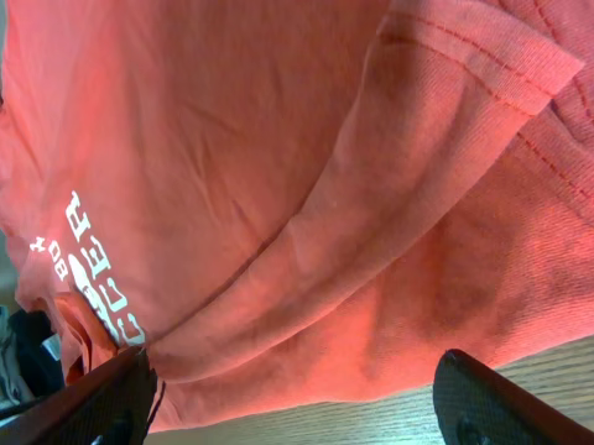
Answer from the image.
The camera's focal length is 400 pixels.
What's the length of the vector from the point at x=31, y=219 to the point at x=30, y=89?
[a] 0.178 meters [b] 0.089 meters
-> a
What is the true 3D distance from the point at x=142, y=309 to the point at x=82, y=210?
[a] 0.062 meters [b] 0.110 meters
-> b
Distance of the point at x=519, y=312 relative to the point at x=37, y=292?
[a] 1.215 meters [b] 0.614 meters
-> b
The point at x=30, y=89 is how far from the camera?
[a] 1.222 meters [b] 0.189 meters [c] 0.352 meters [d] 0.656 meters
-> c
Checking: how far is the point at x=142, y=309 from my camera right now?
[a] 0.330 meters [b] 2.053 meters [c] 0.607 meters [d] 1.116 meters
-> a
How far away does the point at x=37, y=292 sit from the point where this was shot?
[a] 0.352 meters [b] 0.555 meters
-> b
What's the depth to the point at x=82, y=210?
[a] 0.077 meters [b] 0.358 meters [c] 0.036 meters [d] 0.166 meters
-> b
Estimate how far from the lens the point at x=97, y=169 is.
[a] 1.505 meters [b] 0.310 meters [c] 0.525 meters [d] 0.889 meters
-> b
